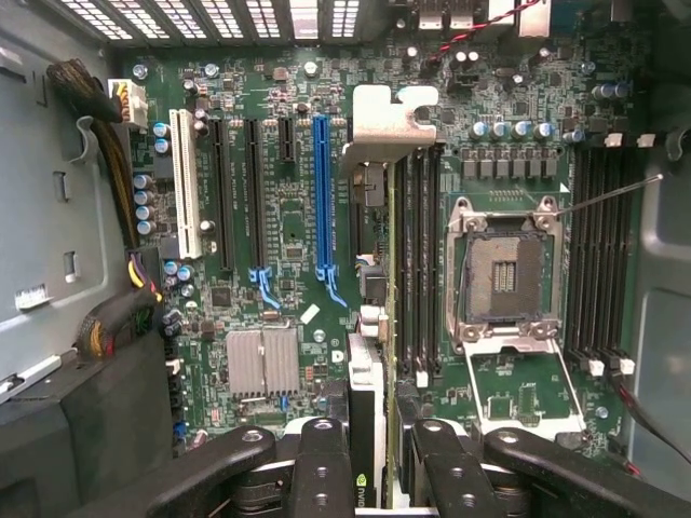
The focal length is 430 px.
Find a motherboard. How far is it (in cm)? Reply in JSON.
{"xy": [447, 258], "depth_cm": 27.2}
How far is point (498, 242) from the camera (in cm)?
27.1
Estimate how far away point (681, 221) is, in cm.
25.1
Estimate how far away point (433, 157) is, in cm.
25.9
